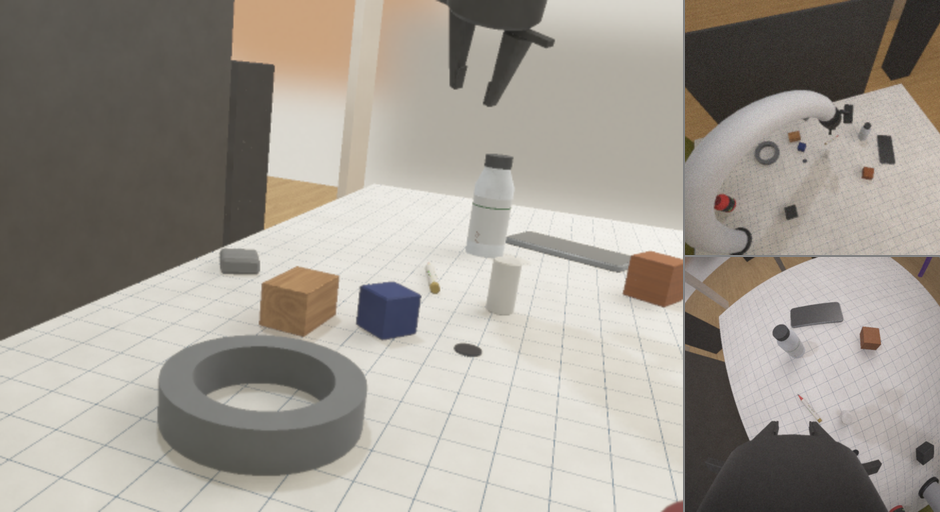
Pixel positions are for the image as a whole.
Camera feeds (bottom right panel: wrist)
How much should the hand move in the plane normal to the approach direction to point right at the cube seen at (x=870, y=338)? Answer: 16.4 centimeters right, 12.0 centimeters up
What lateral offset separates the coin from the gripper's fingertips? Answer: 15.1 centimeters right
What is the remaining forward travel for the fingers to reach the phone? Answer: 21.4 centimeters
